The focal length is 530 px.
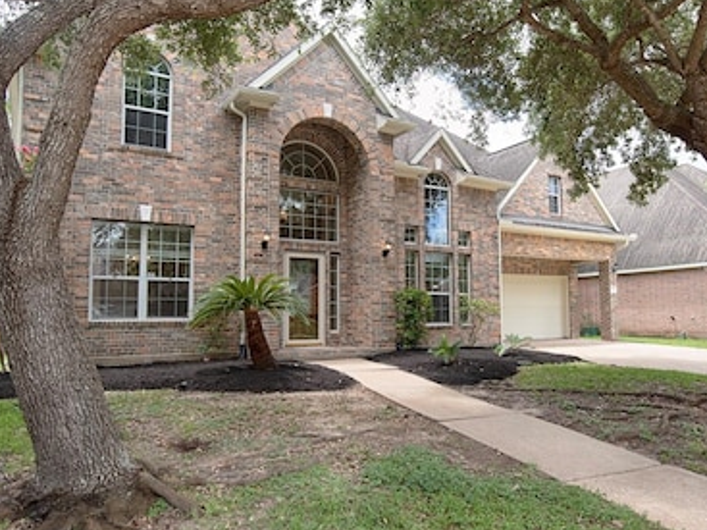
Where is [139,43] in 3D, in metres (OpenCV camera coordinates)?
(-2.93, -3.02, 7.32)

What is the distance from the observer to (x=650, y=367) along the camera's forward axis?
34.2 ft

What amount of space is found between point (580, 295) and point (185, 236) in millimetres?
17213

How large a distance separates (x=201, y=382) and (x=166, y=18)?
214 inches

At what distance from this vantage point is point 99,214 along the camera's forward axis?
977 cm

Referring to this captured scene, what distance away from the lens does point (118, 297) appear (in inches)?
394

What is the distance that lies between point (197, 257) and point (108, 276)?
1.68 meters

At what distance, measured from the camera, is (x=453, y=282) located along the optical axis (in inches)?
543

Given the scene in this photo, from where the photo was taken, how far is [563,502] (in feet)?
11.2

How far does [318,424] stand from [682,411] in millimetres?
4309

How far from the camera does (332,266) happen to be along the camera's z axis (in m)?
12.4

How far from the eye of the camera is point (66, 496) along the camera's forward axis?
3.09 meters

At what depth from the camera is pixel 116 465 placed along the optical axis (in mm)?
3241

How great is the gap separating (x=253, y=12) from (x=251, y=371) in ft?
17.1

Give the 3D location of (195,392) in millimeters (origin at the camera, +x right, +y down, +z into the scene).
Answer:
(-2191, 1773, 7278)

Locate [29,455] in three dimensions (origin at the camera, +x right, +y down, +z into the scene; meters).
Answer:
(-2.68, 1.59, 4.32)

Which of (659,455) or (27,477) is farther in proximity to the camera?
(659,455)

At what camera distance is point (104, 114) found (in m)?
10.0

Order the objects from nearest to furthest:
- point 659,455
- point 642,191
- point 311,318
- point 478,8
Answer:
point 659,455
point 478,8
point 642,191
point 311,318

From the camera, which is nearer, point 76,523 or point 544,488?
point 76,523

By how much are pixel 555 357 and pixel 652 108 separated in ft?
20.7

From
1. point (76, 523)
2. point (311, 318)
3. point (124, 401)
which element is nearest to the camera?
point (76, 523)

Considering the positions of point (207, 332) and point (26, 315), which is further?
point (207, 332)
